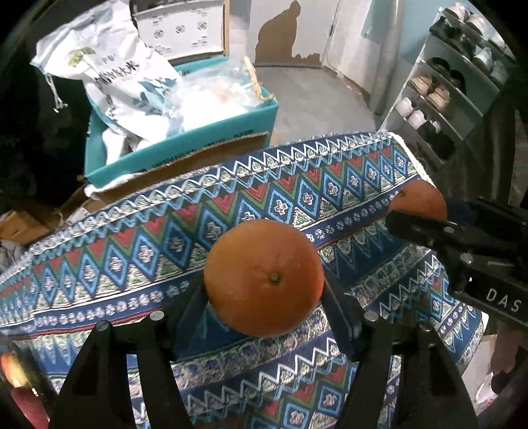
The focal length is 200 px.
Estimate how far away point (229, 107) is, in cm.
31.3
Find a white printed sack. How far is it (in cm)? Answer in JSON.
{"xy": [127, 79], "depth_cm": 22.4}
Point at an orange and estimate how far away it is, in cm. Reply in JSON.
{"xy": [263, 271], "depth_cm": 8.6}
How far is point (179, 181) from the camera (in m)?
0.197
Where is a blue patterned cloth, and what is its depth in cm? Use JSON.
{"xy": [118, 265], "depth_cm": 15.9}
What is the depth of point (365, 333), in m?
0.065
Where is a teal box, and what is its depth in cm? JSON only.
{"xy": [261, 119], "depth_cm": 32.2}
